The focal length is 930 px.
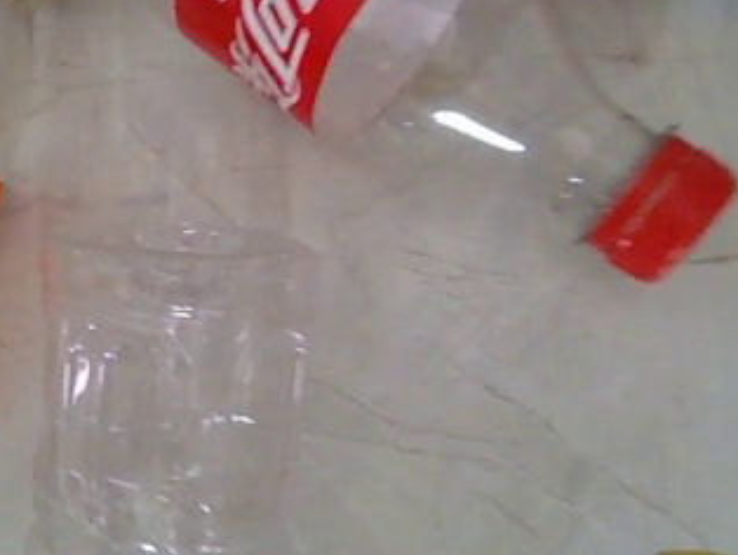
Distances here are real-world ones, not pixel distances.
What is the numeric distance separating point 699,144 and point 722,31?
2.9cm

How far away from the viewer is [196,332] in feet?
0.85

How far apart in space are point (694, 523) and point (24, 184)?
0.20 m

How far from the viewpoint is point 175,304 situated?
261 mm

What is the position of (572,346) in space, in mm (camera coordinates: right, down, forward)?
(50, 17, 243)

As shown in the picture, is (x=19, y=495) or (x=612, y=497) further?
(x=19, y=495)

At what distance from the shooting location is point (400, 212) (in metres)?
0.25

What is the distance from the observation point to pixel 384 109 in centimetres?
21.4

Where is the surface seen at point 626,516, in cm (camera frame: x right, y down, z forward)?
(6.1, 5.8, 23.7)

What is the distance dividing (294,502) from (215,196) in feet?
0.29

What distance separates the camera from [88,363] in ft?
0.86

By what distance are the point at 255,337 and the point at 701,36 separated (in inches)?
5.40

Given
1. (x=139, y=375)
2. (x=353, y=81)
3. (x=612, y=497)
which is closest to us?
(x=353, y=81)

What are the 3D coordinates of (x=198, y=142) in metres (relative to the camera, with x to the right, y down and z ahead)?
(-0.049, -0.039, 0.264)

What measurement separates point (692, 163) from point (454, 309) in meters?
0.07

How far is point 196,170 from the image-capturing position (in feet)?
0.86

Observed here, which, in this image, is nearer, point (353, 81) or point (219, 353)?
point (353, 81)

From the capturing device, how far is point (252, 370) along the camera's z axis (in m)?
0.26

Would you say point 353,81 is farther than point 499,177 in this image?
No

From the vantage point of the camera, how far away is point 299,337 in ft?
0.83

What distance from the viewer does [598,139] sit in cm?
20.7

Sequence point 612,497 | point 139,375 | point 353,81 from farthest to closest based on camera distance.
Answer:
point 139,375
point 612,497
point 353,81
